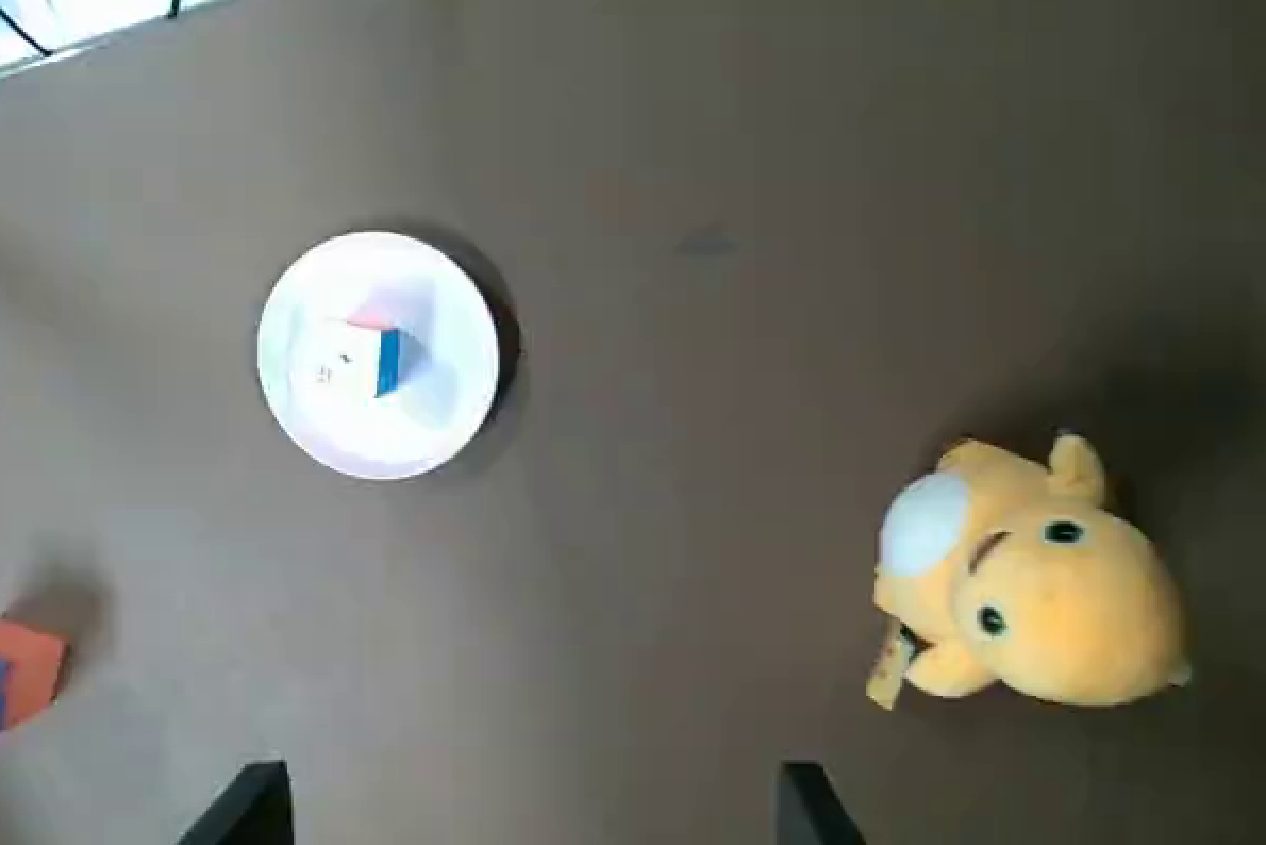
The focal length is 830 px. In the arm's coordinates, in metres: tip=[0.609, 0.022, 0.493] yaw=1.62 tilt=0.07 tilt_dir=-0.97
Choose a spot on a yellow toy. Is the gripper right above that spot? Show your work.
Yellow toy: at (1033, 580)
Where the gripper would land: (615, 453)
Error right in the image ~ 0.224 m
Error up in the image ~ -0.041 m
Image right, in the arm's axes = (cos(yaw), sin(yaw)) = (cos(1.62), sin(1.62)) = (-0.049, 0.999)
Image up, in the arm's axes = (-sin(yaw), cos(yaw)) = (-0.999, -0.049)
Move = error right * image right + error up * image up = 0.224 * (-0.049, 0.999) + (-0.041) * (-0.999, -0.049) = (0.030, 0.226) m
New position = tip + move = (0.609, 0.022) + (0.030, 0.226) = (0.639, 0.248) m
Length of the move = sqrt(0.030**2 + 0.226**2) = 0.228 m
Lined up (within 0.02 m)? 0.228 >= 0.02, so no
